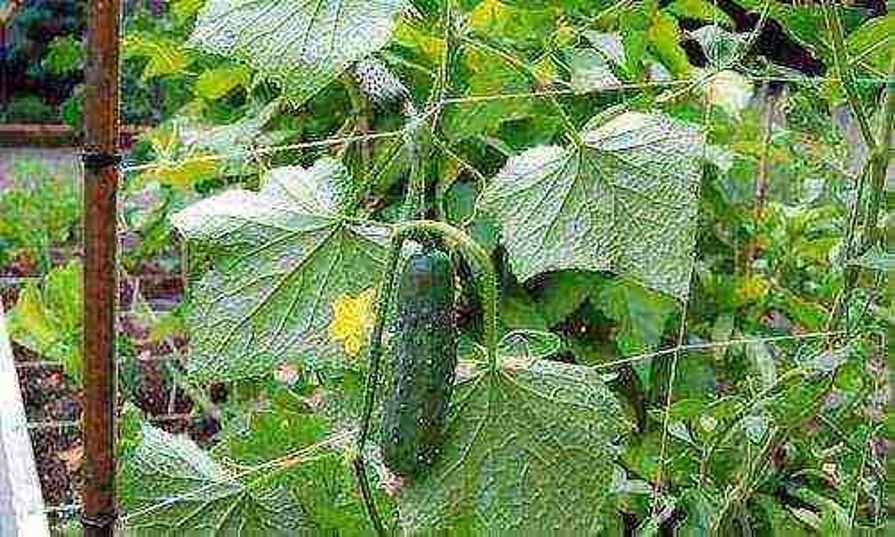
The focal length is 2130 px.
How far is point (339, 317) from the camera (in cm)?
131.2
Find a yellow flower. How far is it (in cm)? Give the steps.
Position in the image: (353, 321)
Edges: (346, 353), (371, 287)
Size in the image = √((371 − 346)² + (353 − 287)²) = 71 px
Actual size ≈ 4.4 cm
Distance from the camera = focal length × actual size ÷ size in the image = 2130 × 4.4 ÷ 71 = 132.0 cm
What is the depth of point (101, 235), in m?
1.263
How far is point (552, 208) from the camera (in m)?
1.299
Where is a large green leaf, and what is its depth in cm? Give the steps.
Position in the image: (276, 271)
Edges: (208, 380), (340, 163)
Size in the image = √((340 − 208)² + (380 − 163)²) = 254 px
Actual size ≈ 16.3 cm
Distance from the camera = focal length × actual size ÷ size in the image = 2130 × 16.3 ÷ 254 = 136.7 cm
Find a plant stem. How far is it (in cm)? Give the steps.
Position in the image: (477, 262)
Edges: (435, 221), (496, 369)
Size in the image = √((496 − 435)² + (369 − 221)²) = 160 px
Actual size ≈ 9.2 cm
Distance from the camera = focal length × actual size ÷ size in the image = 2130 × 9.2 ÷ 160 = 122.5 cm
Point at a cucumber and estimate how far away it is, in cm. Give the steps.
Position in the image: (421, 366)
Edges: (409, 475), (434, 249)
Size in the image = √((434 − 409)² + (475 − 249)²) = 227 px
Actual size ≈ 13.1 cm
Distance from the camera = focal length × actual size ÷ size in the image = 2130 × 13.1 ÷ 227 = 122.9 cm
